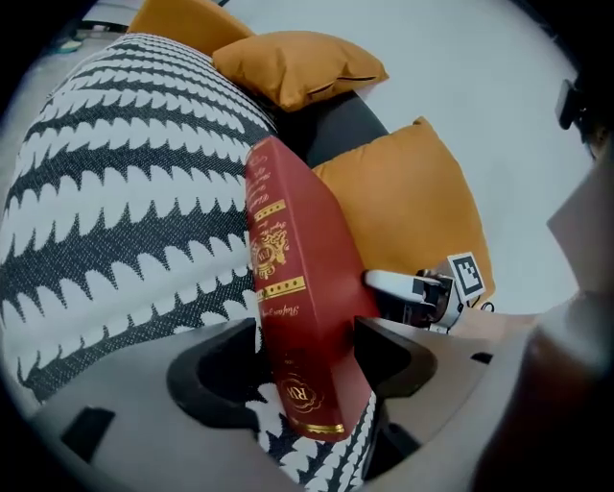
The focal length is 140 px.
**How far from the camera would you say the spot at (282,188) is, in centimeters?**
9.4 centimeters

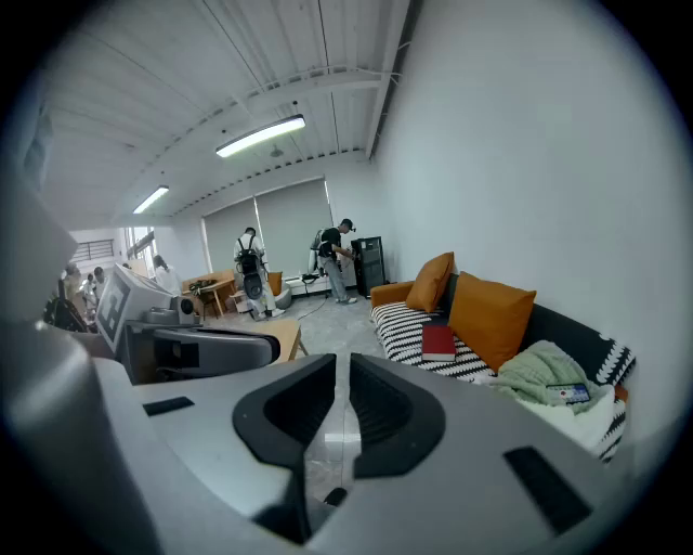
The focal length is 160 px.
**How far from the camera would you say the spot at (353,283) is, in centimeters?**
345.0 centimeters

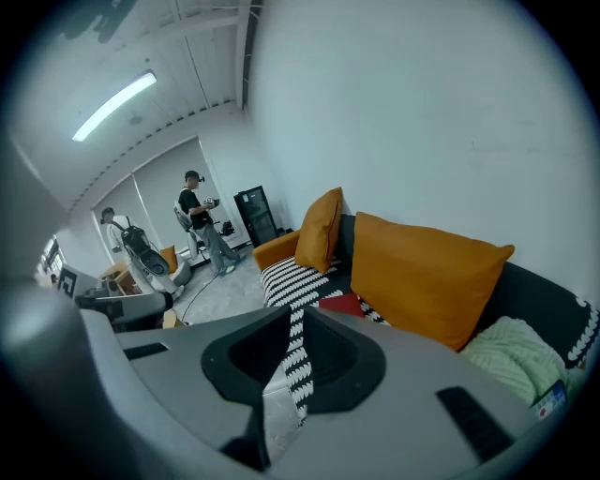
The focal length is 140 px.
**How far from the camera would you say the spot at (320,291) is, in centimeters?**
71.4 centimeters

